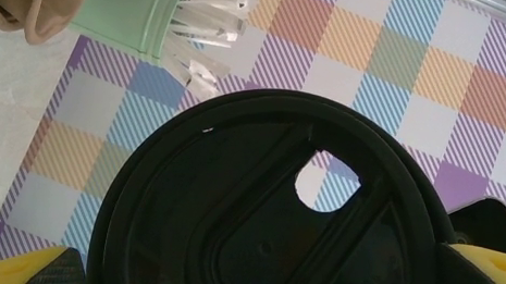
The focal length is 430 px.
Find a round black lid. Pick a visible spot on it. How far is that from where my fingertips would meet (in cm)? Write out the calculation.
Where the fingertips would meet: pixel (256, 266), depth ≈ 9.3 cm
Round black lid: pixel (213, 267), depth ≈ 9.8 cm
Forward = object depth - fingertip depth = 9.8 - 9.3 = 0.5 cm
Right of the fingertips ≈ -1.0 cm
Down from the fingertips ≈ 0.2 cm
Distance = √(forward² + right² + down²) = √(0.5² + (-1.0)² + 0.2²) = 1.1 cm
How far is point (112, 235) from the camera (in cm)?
9.8
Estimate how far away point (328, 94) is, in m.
0.716
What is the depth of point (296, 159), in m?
0.107
